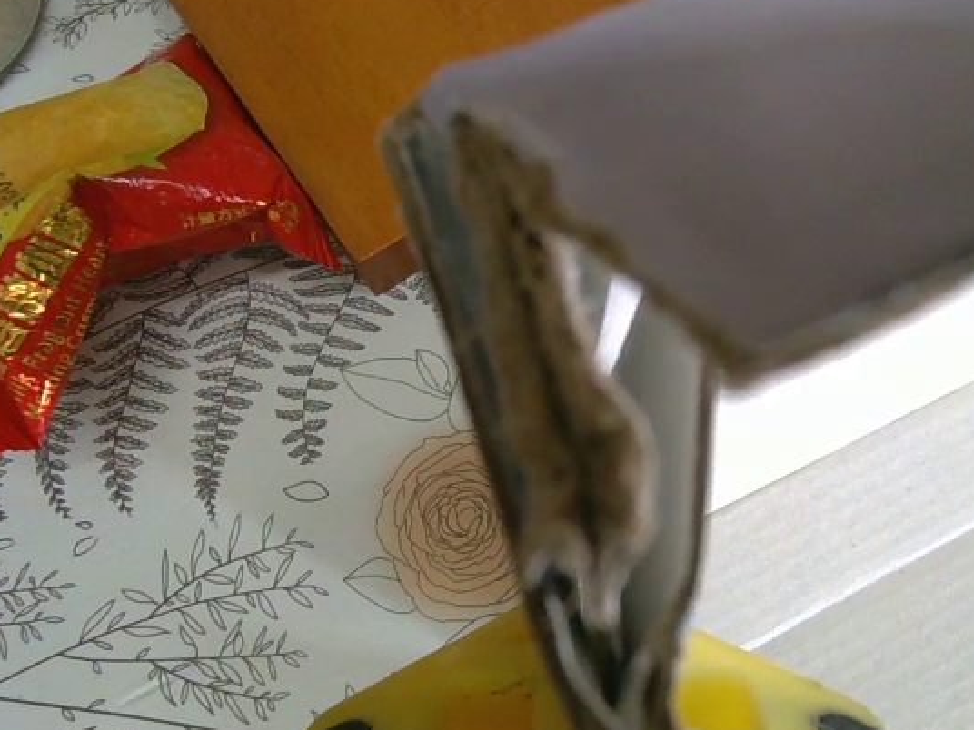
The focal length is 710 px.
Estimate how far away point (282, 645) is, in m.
0.14
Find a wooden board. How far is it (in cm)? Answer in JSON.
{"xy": [327, 35], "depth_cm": 16.5}
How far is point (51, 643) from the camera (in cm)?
14.3
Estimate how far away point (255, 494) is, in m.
0.15
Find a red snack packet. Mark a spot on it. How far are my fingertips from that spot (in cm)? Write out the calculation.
Where the fingertips would meet: pixel (595, 639), depth ≈ 9.4 cm
Red snack packet: pixel (218, 193), depth ≈ 13.4 cm
Ahead = object depth - fingertip depth = 13.4 - 9.4 = 4.0 cm
Right of the fingertips ≈ -7.1 cm
Down from the fingertips ≈ -7.0 cm
Total distance = sqrt(ahead^2 + right^2 + down^2) = sqrt(4.0^2 + (-7.1)^2 + (-7.0)^2) = 10.7 cm
